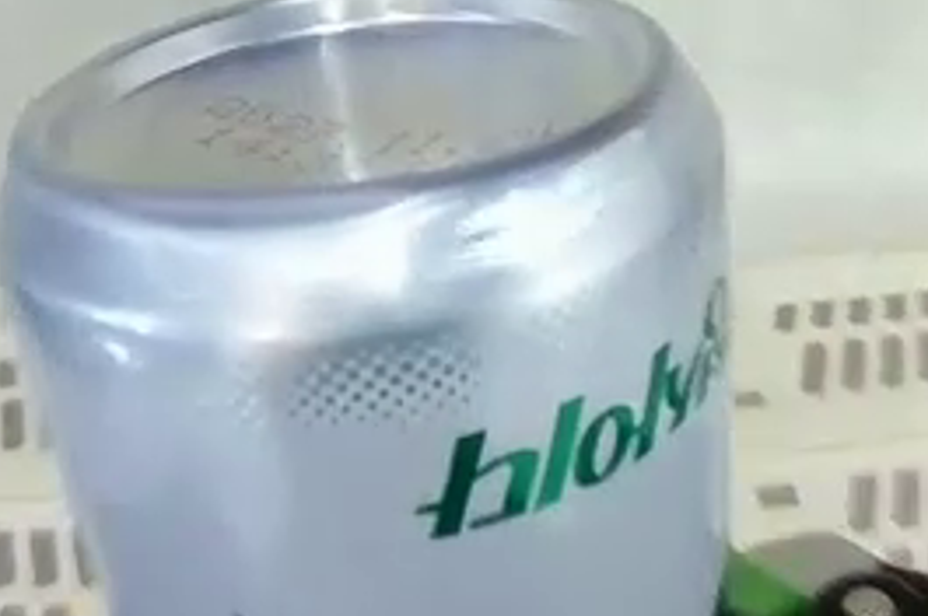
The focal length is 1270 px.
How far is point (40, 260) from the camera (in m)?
0.089
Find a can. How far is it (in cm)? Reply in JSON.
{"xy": [362, 253], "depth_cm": 8.0}
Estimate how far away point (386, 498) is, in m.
0.084
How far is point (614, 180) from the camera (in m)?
0.085
